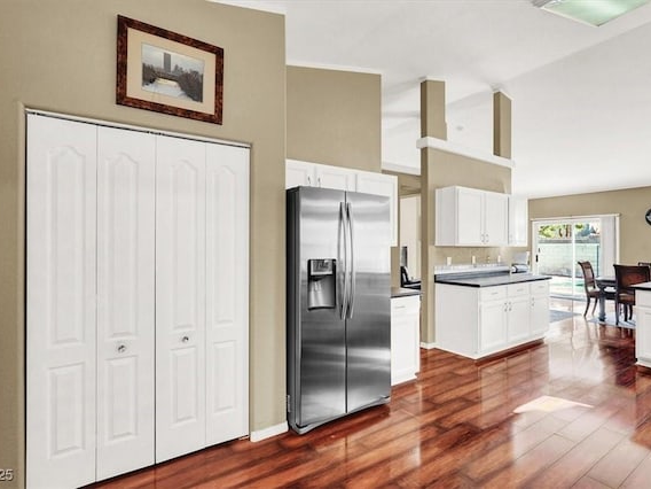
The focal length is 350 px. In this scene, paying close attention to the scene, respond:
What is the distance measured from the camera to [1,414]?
1.69m

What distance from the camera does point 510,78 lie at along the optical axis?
455cm

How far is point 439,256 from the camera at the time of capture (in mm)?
4820

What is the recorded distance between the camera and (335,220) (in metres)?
2.64

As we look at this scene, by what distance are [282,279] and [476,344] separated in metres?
2.77

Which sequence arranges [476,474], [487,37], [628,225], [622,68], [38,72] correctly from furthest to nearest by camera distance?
[628,225], [622,68], [487,37], [476,474], [38,72]

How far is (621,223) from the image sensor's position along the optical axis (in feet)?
28.8

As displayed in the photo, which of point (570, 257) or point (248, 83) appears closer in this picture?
point (248, 83)

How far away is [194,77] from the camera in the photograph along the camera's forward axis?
2.21 metres

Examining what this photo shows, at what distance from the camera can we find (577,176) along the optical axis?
808 centimetres

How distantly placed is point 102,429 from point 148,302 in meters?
0.75

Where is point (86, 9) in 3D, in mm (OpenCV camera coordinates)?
(-1317, -1290, 1881)

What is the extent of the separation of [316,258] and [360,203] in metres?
0.59

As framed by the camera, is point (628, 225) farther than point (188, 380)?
Yes

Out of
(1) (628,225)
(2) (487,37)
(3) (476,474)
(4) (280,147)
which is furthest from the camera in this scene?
(1) (628,225)

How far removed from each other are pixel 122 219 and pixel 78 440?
125 cm

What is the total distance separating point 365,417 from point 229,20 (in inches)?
122

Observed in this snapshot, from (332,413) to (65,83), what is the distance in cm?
270

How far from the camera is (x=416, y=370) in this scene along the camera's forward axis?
11.7 feet

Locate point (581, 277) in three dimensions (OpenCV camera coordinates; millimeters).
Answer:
(6709, 858, 9377)

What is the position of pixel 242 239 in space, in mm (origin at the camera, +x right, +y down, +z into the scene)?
(-588, -36, 2440)

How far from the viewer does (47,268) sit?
1817mm

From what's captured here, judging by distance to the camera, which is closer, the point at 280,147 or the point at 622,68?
the point at 280,147
